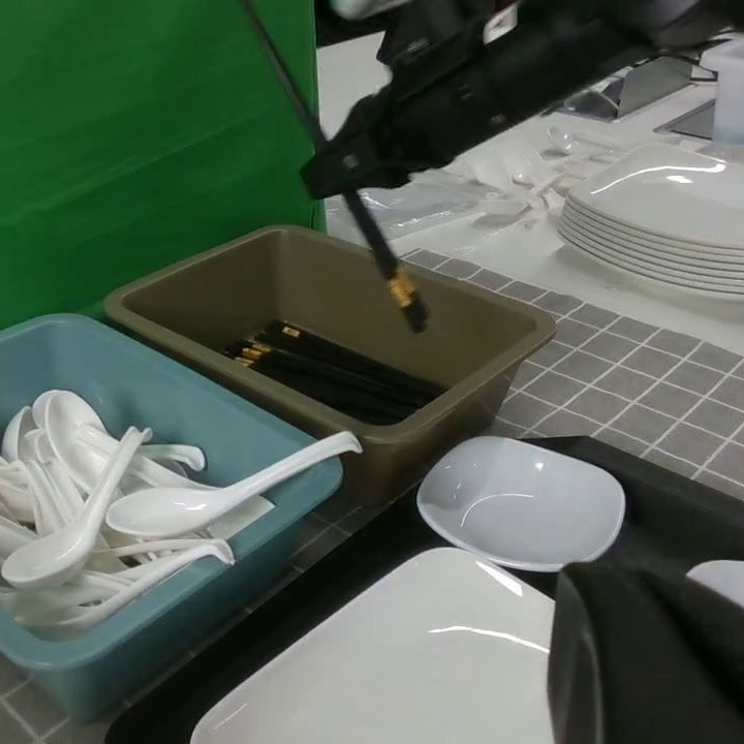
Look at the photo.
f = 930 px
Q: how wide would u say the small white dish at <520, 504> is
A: ~13.2 centimetres
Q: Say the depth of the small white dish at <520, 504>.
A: ~66.3 centimetres
